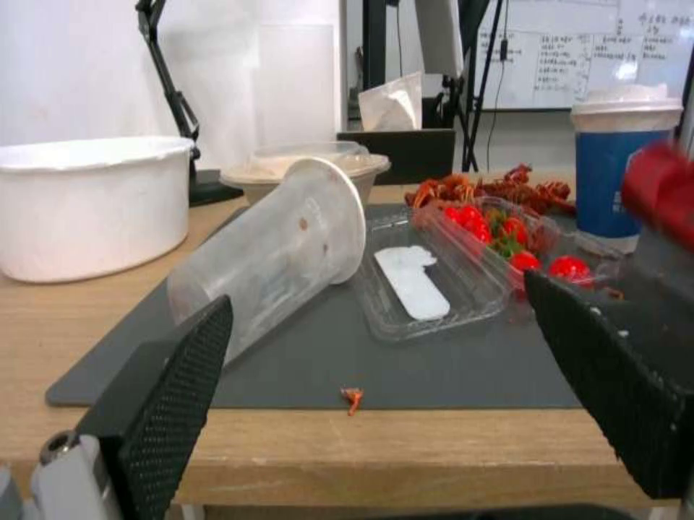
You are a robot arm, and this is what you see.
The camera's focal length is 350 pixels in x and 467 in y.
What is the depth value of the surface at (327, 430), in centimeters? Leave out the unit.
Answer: 18.4
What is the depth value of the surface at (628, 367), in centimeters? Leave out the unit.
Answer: 7.5
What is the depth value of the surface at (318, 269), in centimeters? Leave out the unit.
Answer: 26.6
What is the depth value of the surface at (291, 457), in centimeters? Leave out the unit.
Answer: 17.1
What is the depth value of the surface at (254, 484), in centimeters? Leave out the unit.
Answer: 17.0
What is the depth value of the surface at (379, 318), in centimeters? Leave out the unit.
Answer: 26.5
